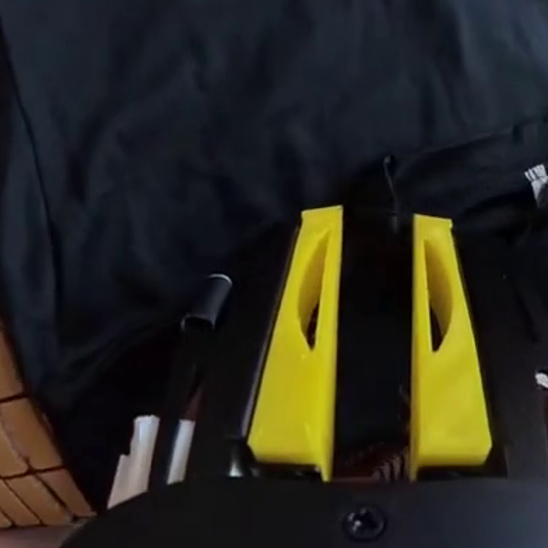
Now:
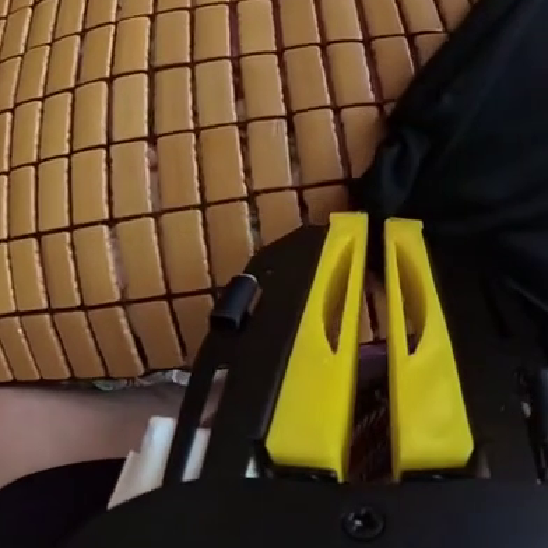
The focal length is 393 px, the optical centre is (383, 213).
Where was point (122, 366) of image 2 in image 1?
[52, 516]
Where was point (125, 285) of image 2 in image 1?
[27, 454]
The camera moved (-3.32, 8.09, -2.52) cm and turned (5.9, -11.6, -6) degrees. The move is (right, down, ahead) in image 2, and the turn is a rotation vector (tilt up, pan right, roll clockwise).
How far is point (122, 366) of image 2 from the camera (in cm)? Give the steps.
In image 1: (52, 516)
Lens distortion: too large to triangulate
Estimated depth ≈ 17.1 cm
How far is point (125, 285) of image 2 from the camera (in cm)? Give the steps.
In image 1: (27, 454)
Lens distortion: too large to triangulate
Estimated depth ≈ 17.3 cm
